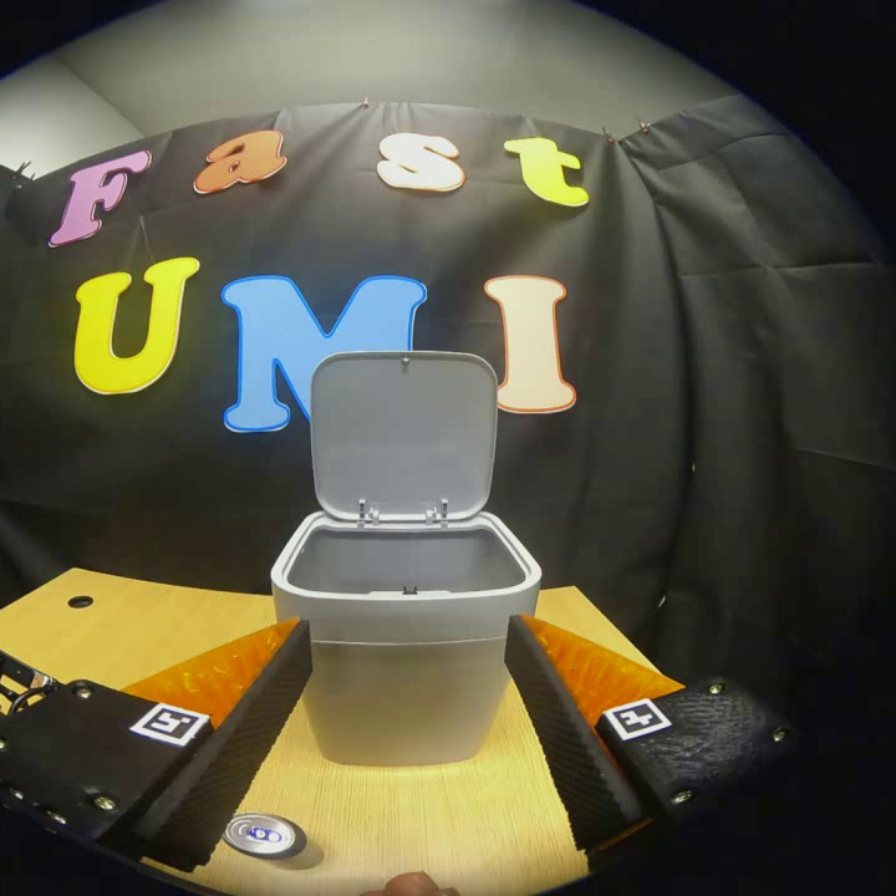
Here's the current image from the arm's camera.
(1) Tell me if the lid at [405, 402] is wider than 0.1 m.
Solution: Yes
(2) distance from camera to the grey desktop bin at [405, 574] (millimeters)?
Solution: Around 451 mm
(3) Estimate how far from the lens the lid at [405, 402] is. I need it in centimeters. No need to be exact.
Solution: Around 40 cm
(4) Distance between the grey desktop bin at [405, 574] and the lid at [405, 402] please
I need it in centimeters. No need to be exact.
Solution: Around 23 cm
